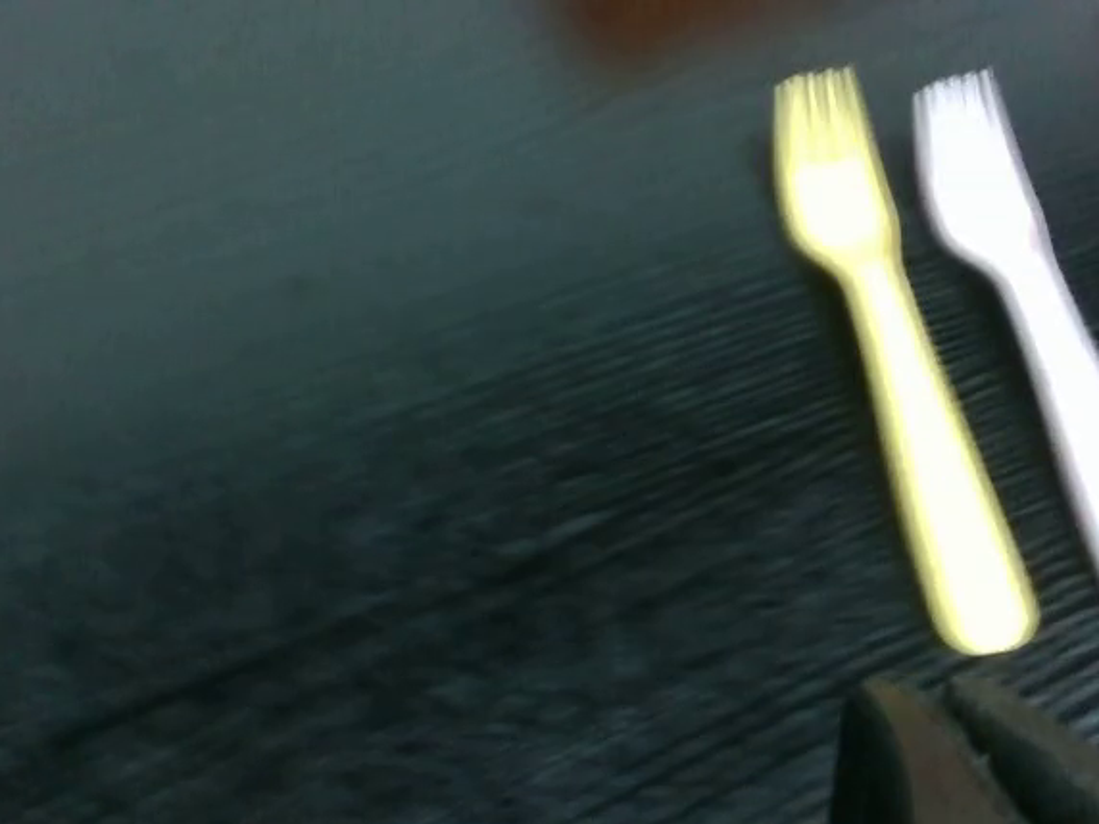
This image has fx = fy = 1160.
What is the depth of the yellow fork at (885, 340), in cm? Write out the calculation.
True span ≈ 17.6 cm
Endpoints: (794, 78), (993, 651)
Span in the image = √((993 - 794)² + (651 - 78)²) = 607 px
Distance from the camera = focal length × true span / span in the image = 1160 × 17.6 / 607 = 33.6 cm
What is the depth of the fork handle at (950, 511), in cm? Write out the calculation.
True span ≈ 11.4 cm
Endpoints: (868, 263), (997, 651)
Span in the image = √((997 - 868)² + (651 - 263)²) = 409 px
Distance from the camera = focal length × true span / span in the image = 1160 × 11.4 / 409 = 32.3 cm
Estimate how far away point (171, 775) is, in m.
0.279
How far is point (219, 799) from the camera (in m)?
0.279
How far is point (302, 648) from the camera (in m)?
0.290
